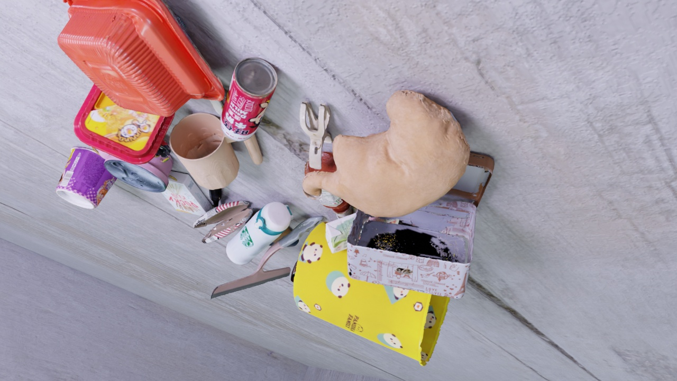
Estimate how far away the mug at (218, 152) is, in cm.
76.7
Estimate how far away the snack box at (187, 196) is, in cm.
103.7
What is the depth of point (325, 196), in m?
0.770
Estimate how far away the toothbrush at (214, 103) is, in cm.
63.9
